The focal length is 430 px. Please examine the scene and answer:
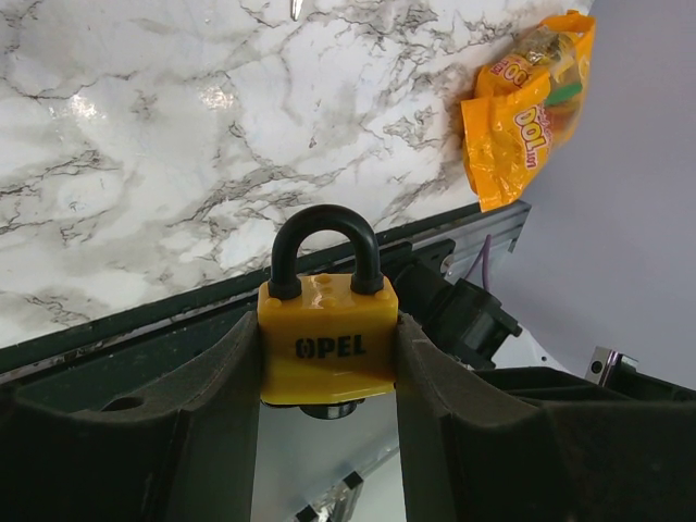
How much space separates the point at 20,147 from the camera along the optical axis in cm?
21.2

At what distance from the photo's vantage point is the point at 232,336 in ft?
0.379

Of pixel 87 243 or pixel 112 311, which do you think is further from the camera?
pixel 112 311

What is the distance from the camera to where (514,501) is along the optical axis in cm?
5.1

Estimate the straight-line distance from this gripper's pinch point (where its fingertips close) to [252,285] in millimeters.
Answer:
243

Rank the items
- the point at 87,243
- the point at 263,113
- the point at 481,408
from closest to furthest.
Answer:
the point at 481,408, the point at 87,243, the point at 263,113

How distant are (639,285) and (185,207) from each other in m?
0.625

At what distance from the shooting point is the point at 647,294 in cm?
60.8

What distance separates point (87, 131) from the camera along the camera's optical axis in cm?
22.8

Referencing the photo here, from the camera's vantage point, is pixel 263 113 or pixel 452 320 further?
pixel 452 320

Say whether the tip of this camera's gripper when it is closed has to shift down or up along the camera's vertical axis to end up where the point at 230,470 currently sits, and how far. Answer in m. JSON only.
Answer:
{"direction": "down", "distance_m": 0.026}

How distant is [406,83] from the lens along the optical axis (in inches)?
14.66

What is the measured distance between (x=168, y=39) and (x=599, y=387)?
272 millimetres

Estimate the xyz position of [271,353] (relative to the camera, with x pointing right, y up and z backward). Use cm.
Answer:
(-2.4, -2.7, -13.0)

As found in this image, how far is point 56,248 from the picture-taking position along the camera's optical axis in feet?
0.814

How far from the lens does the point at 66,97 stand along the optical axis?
0.214 meters

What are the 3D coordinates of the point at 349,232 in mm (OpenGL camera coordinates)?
(0, 10, -127)

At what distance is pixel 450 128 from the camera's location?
0.455m

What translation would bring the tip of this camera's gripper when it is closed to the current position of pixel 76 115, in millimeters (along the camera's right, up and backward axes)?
(-137, 98, -72)

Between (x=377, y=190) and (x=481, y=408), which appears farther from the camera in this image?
(x=377, y=190)

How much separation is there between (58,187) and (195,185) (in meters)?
0.080

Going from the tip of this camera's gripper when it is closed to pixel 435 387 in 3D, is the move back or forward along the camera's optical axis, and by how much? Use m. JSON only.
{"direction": "back", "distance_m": 0.066}

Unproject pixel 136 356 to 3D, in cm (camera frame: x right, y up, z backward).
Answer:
(-16.8, -7.0, -33.1)

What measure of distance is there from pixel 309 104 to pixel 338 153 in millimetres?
56

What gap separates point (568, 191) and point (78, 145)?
2.088 ft

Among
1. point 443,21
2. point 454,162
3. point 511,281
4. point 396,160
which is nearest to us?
point 443,21

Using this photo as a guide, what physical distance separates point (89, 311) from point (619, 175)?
646 millimetres
